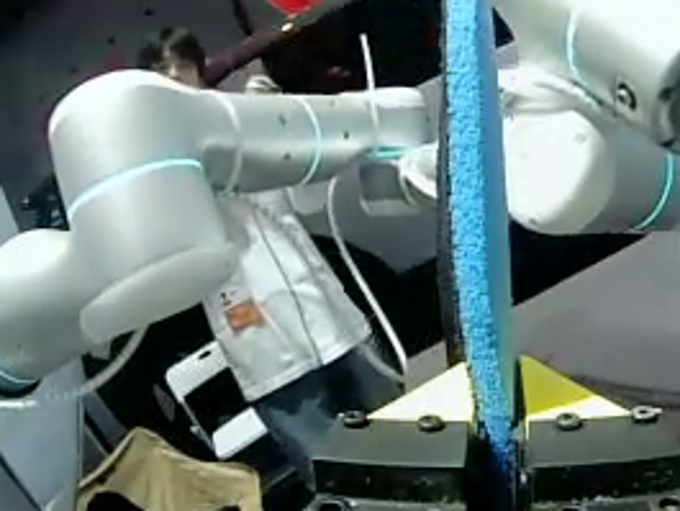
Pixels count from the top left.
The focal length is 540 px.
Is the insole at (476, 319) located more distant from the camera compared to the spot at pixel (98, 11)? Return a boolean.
False
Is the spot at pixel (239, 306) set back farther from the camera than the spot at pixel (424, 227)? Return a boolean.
False
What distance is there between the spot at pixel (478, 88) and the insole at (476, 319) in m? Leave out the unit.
0.04
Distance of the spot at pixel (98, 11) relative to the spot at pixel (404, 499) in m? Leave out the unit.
7.16
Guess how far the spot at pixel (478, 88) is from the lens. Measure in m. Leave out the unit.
0.09
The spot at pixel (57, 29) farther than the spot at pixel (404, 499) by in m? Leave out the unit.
5.64
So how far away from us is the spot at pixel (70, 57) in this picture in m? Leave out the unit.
5.92
